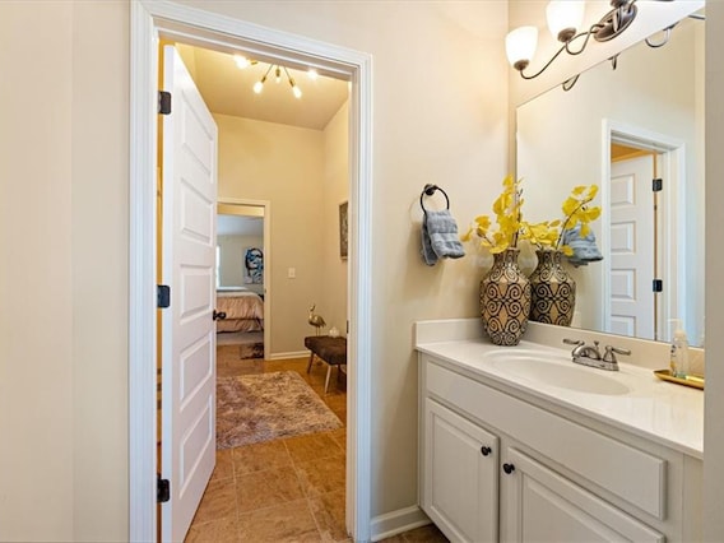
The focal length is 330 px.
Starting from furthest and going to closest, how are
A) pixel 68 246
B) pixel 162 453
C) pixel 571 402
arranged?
pixel 162 453 → pixel 68 246 → pixel 571 402

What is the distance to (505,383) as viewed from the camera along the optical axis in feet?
3.59

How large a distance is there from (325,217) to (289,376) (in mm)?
2184

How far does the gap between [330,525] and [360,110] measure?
192 cm

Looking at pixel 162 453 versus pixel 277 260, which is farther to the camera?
pixel 277 260

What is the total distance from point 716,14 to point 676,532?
943 mm

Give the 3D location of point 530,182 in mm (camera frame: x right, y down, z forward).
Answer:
(874, -461, 1717)

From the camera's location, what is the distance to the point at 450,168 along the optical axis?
167 cm

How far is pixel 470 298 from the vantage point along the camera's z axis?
5.63 feet

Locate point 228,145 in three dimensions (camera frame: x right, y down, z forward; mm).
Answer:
(-1689, -1589, 4116)

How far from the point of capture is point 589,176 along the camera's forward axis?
149 cm

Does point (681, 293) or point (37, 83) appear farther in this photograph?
point (681, 293)

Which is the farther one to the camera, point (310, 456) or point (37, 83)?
point (310, 456)

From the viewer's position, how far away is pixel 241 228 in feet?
27.8

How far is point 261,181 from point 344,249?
1474 mm

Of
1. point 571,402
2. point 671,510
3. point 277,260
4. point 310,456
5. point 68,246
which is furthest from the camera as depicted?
point 277,260

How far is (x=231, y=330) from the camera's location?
5.70 m

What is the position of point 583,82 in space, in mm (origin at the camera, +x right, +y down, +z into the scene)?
(997, -856, 1499)

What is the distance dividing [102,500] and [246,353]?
3.67 meters

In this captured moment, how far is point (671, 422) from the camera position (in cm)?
79

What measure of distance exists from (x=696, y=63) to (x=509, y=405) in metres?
1.31

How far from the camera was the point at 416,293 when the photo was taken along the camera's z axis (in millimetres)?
1591

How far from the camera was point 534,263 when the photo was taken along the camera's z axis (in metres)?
1.73
